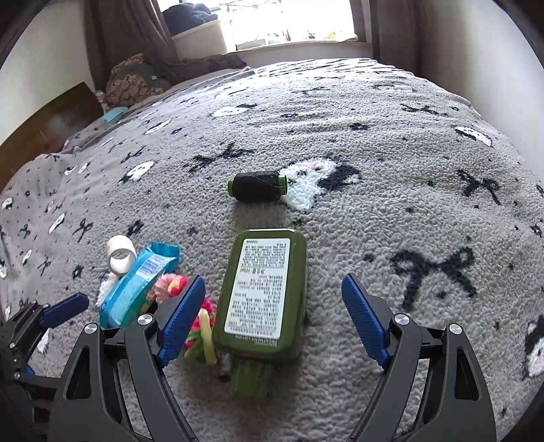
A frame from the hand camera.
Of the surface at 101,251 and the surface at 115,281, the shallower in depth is the surface at 115,281.
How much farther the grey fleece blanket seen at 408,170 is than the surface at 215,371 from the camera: 8.0 cm.
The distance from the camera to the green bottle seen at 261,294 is 10.7 cm.
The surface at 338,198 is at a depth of 18.2 cm.
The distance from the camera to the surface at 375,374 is 8.6 cm.
